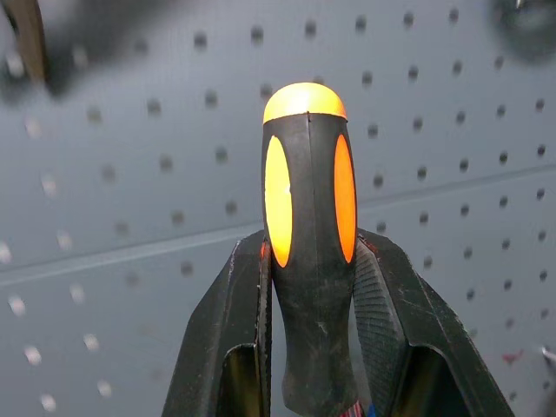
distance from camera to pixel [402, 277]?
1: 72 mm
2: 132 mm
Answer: 1: 72 mm
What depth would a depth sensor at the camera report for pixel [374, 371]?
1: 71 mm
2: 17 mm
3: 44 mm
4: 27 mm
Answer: 1: 71 mm
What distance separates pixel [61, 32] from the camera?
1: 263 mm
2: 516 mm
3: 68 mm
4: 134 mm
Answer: 4: 134 mm
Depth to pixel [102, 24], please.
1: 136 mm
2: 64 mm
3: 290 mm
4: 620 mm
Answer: 1: 136 mm
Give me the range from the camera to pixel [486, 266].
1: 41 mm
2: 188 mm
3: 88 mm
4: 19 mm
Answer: 2: 188 mm
